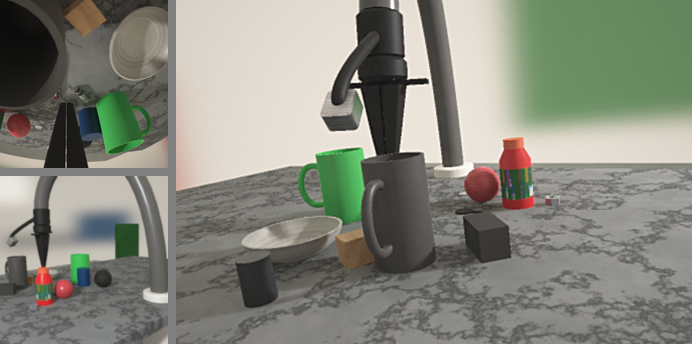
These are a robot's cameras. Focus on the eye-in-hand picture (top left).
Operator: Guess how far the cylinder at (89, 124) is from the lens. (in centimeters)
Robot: 24.4 centimetres
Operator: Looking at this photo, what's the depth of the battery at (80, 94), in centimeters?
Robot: 22.4 centimetres
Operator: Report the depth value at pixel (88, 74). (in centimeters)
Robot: 20.8 centimetres
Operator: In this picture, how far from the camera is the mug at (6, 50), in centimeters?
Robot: 9.5 centimetres
